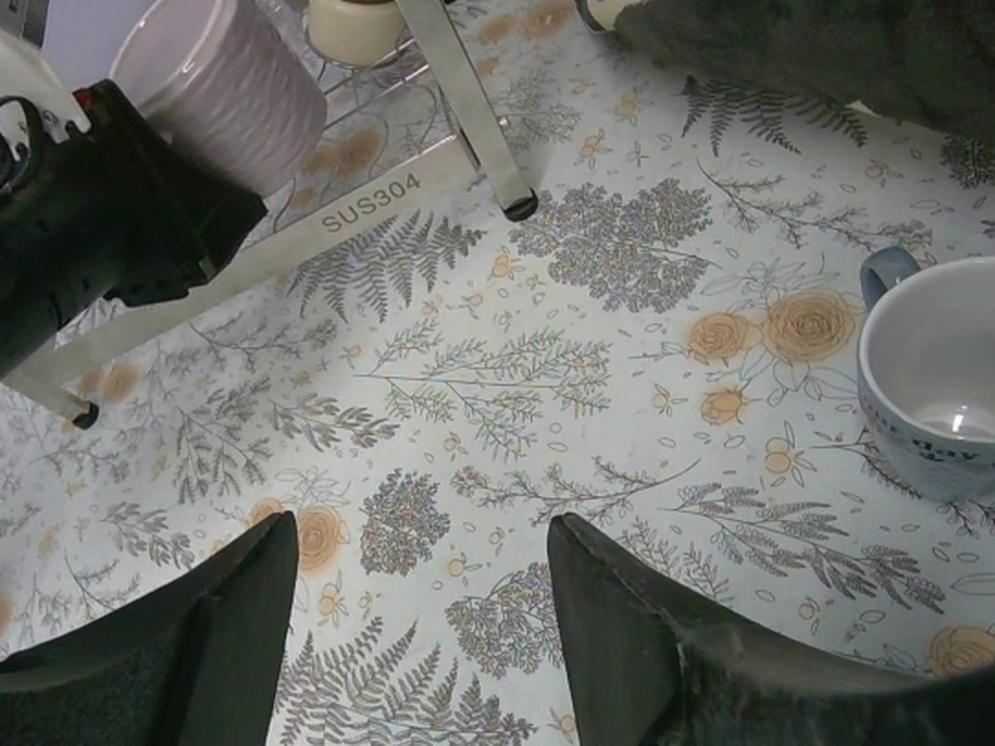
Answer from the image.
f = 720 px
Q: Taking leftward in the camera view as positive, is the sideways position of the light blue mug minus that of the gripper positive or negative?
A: negative
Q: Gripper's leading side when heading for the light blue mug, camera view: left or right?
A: right
